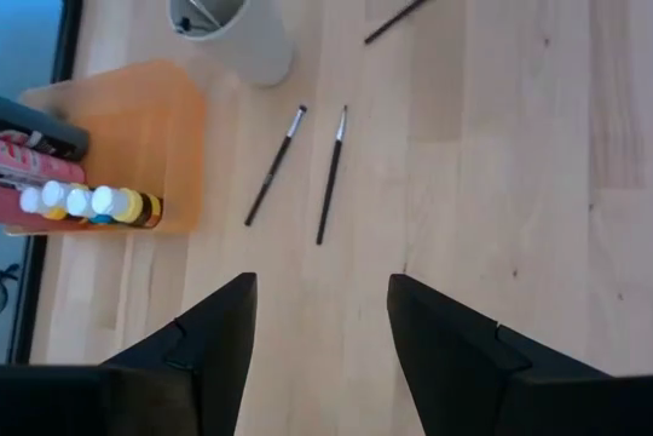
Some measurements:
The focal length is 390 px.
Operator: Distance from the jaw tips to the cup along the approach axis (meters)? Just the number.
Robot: 0.256
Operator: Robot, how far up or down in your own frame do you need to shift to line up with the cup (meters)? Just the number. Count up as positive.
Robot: 0.095
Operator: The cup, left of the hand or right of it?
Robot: left
